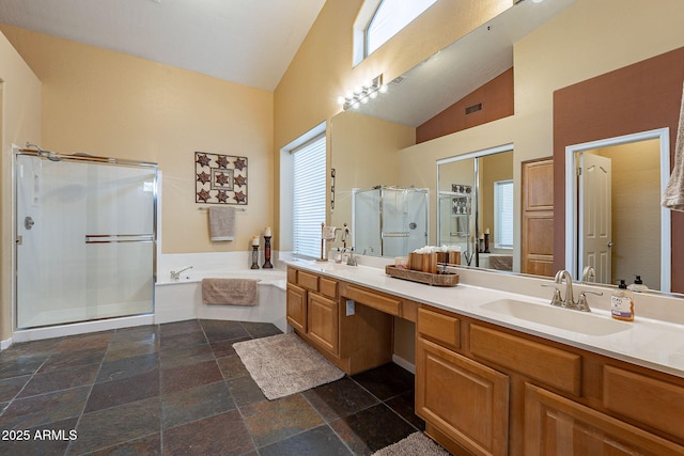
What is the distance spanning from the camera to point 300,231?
430 cm

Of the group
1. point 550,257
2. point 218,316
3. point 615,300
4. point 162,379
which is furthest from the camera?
point 218,316

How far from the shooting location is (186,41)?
362 cm

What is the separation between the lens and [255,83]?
14.4 ft

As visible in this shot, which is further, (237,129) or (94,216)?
(237,129)

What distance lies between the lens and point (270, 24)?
355 centimetres

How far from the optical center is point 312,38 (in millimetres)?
3615

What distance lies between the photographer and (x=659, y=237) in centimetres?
119

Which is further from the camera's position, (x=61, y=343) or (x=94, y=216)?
(x=94, y=216)

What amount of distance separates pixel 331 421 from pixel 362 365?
2.07 feet

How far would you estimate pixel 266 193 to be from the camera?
4.58 meters

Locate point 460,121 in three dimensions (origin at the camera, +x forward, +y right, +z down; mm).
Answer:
(1949, 767, -694)

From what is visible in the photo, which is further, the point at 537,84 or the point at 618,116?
the point at 537,84

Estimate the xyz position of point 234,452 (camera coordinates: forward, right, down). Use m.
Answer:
(1.47, -0.52, 1.10)

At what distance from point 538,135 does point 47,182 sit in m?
4.51

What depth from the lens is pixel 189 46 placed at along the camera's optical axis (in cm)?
369

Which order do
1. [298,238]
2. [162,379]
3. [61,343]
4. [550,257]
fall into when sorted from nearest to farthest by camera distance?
[550,257] → [162,379] → [61,343] → [298,238]

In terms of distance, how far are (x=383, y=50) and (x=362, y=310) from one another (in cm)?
217

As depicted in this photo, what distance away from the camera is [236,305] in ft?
11.5

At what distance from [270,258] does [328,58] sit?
110 inches

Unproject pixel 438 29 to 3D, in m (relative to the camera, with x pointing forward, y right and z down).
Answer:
(2.07, 0.67, -1.37)

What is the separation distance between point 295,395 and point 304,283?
0.88m

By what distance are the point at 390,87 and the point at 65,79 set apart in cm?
367
